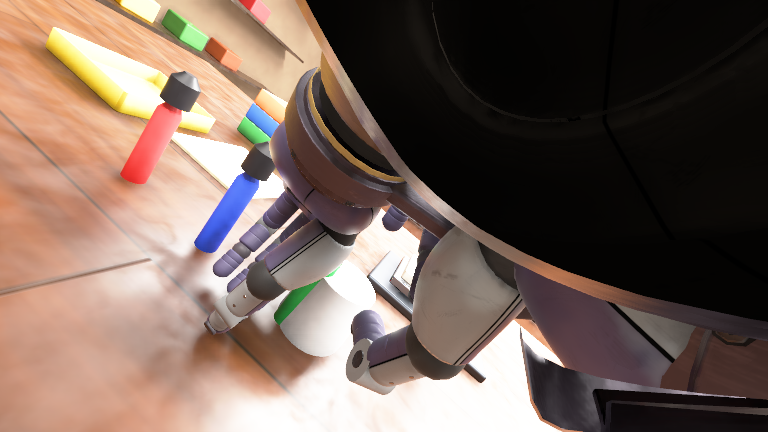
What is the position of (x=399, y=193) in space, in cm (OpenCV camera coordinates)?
(0.6, -0.9, 10.9)

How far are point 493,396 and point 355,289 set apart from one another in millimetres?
297

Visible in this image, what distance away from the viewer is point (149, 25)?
2542 mm

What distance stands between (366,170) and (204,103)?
67.3 centimetres

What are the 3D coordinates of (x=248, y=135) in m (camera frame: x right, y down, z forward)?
(-0.288, -0.171, 0.595)

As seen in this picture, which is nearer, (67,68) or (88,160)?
(88,160)

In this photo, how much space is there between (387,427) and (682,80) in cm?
26.9

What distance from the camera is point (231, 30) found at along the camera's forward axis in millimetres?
3601

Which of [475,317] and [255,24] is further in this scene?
[255,24]

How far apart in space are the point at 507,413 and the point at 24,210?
20.38 inches

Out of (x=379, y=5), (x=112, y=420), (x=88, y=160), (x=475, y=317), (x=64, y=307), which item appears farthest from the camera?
(x=88, y=160)

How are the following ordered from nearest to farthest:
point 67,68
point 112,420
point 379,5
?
point 379,5
point 112,420
point 67,68

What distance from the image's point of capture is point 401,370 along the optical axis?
0.109 m

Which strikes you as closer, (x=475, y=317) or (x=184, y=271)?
(x=475, y=317)

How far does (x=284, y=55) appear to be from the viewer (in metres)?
4.582

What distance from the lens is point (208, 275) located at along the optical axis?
0.764 feet

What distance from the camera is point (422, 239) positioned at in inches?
6.63

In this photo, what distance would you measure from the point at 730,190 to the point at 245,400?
0.734 feet

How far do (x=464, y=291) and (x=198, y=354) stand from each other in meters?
0.182

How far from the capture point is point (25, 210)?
17.9 centimetres

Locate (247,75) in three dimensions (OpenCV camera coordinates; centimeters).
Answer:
(-208.1, -214.2, 426.7)

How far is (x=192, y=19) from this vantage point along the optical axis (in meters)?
3.160

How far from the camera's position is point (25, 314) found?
0.138 m
